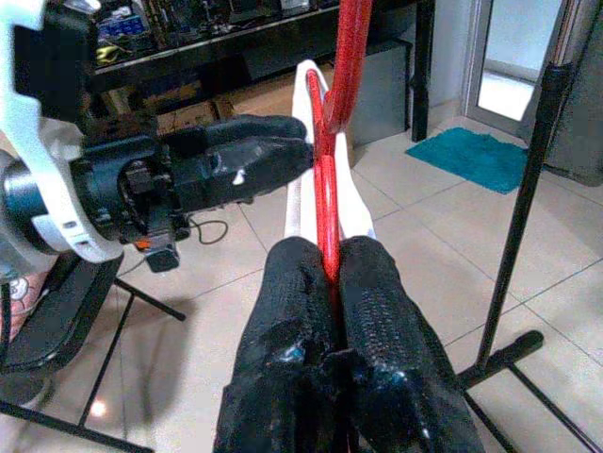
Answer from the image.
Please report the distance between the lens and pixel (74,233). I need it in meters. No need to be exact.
Roughly 0.16 m
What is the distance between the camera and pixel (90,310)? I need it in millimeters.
Roughly 841 mm
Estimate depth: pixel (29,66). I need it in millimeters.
Roughly 130 mm
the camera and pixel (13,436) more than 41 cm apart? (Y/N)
Y
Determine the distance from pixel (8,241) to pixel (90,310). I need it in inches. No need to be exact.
Roughly 31 in
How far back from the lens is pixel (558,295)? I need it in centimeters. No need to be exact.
Roughly 100 cm
